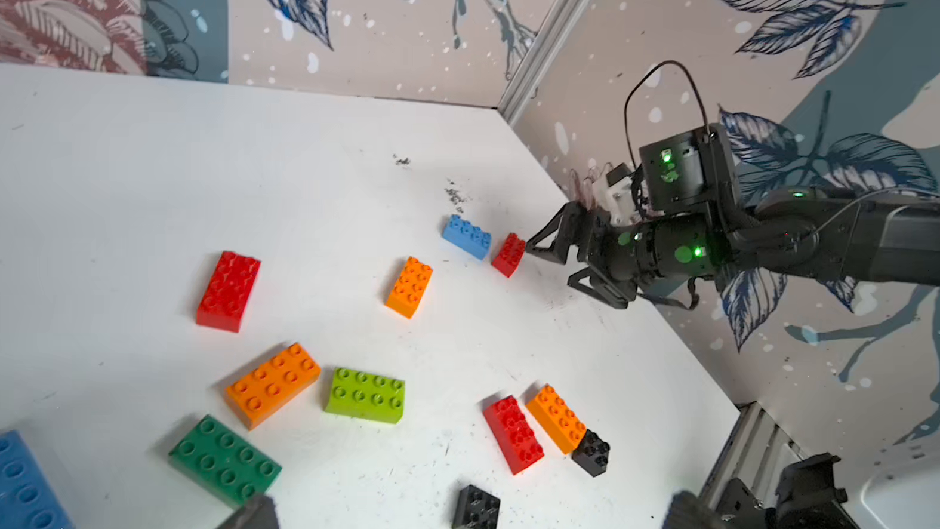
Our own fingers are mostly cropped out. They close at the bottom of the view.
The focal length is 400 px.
The fingertips would draw even with the orange brick seen at column 287, row 373 after a forward move of 19.2 centimetres.
For the fingers to line up with the small black square brick seen at column 478, row 507, the hand should shift 0.7 centimetres right.
For the fingertips to be even with the dark green brick seen at column 219, row 460, the arm must advance 12.7 centimetres.
I need to move sideways to line up with the dark green brick seen at column 219, row 460, and the move is 16.7 centimetres left.
The orange brick seen at column 287, row 373 is positioned to the gripper's left.
